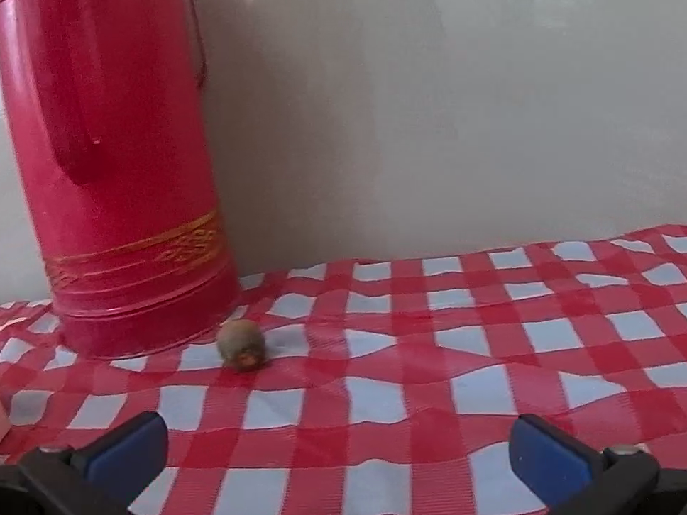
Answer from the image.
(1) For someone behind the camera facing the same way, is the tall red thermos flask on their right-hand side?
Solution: No.
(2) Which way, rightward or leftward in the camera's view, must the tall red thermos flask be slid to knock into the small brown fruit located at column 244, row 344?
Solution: Rightward.
